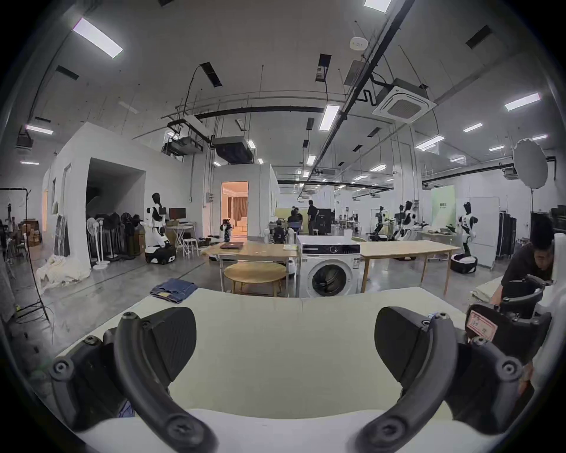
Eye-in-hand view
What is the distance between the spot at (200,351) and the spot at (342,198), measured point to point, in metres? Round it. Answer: 7.9 m
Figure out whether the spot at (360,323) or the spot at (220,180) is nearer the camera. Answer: the spot at (360,323)
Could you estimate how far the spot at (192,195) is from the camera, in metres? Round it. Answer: 5.6 m
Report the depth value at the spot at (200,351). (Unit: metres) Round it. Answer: 0.5 m
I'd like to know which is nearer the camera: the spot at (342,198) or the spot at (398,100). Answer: the spot at (398,100)
